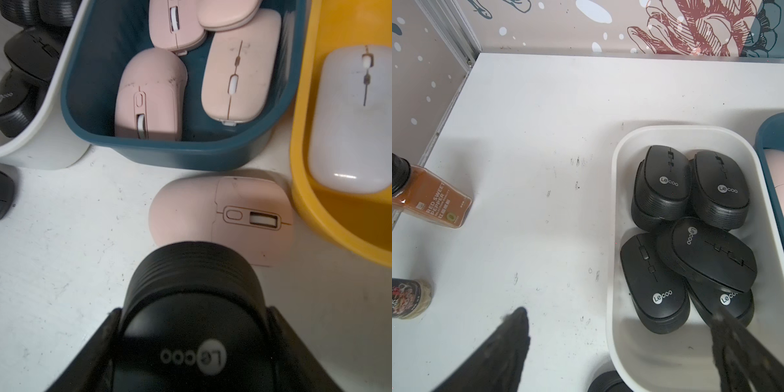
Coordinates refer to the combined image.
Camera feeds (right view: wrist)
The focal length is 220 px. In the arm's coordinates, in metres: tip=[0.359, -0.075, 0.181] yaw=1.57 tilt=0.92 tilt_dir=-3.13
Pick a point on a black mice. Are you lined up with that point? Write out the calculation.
Black mice: pixel (706, 258)
Spot straight below the gripper: (620, 310)
Gap right in the picture ≈ 0.084 m
Gap up in the picture ≈ 0.043 m
Picture right, in the arm's axes = (cos(yaw), sin(yaw)) = (cos(1.57), sin(1.57)) = (0.001, 1.000)
Picture up, in the arm's axes = (-sin(yaw), cos(yaw)) = (-1.000, 0.001)
Move = gap right × picture right + gap up × picture up = 0.084 × (0.001, 1.000) + 0.043 × (-1.000, 0.001) = (-0.043, 0.084) m
New position = tip + move = (0.359, -0.075) + (-0.043, 0.084) = (0.316, 0.009) m
Length of the move = √((-0.043)² + 0.084²) = 0.094 m
Lined up (within 0.02 m)? 0.094 ≥ 0.02, so no
